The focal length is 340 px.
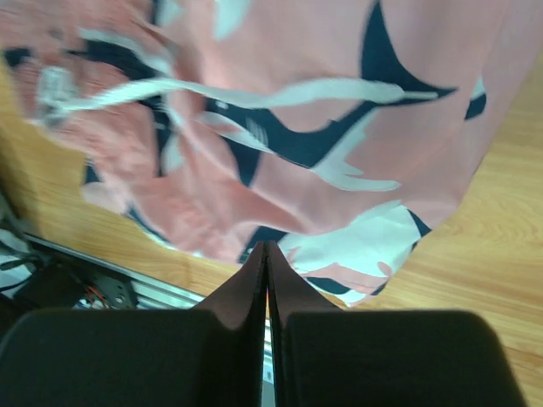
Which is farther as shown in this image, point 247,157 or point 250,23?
point 247,157

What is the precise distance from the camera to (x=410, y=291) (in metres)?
0.255

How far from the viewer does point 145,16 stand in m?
0.167

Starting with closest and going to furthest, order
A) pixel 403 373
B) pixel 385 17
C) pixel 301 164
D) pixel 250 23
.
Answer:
pixel 403 373 < pixel 385 17 < pixel 250 23 < pixel 301 164

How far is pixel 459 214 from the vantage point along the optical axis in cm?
20.4

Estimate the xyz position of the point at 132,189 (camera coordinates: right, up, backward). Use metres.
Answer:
(-0.079, 0.008, -0.192)

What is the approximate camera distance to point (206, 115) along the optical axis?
0.172 metres

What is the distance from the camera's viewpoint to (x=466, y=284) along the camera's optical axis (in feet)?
0.760

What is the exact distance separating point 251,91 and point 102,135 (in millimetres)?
84

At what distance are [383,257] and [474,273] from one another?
0.292ft

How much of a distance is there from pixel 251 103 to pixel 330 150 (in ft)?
0.138

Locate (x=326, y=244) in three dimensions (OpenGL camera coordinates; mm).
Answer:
(29, -22, -182)

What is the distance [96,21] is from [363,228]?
172 millimetres

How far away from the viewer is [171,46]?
0.169 metres

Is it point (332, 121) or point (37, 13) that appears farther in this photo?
point (37, 13)

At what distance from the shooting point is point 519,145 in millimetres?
169

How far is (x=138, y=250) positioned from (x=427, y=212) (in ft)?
1.014

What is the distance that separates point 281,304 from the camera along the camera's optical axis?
0.263ft

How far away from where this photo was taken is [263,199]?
0.177m

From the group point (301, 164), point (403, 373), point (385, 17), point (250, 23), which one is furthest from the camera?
point (301, 164)

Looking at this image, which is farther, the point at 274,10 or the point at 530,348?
the point at 530,348

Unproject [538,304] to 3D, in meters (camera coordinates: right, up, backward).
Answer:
(0.175, -0.066, -0.219)

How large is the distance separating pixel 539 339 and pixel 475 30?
0.233 m
